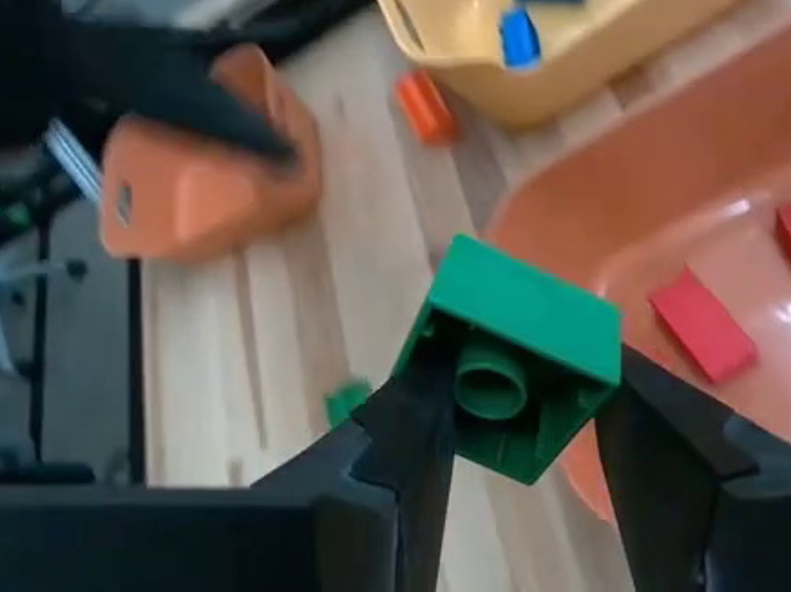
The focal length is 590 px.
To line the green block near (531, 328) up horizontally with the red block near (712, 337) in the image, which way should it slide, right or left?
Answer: Right
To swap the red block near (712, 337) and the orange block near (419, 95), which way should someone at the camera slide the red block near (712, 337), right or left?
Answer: Left
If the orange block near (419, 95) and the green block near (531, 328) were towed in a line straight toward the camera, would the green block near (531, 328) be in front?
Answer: Yes
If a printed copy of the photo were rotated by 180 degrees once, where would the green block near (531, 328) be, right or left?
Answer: Left
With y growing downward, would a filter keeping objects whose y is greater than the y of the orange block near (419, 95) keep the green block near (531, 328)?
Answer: Yes
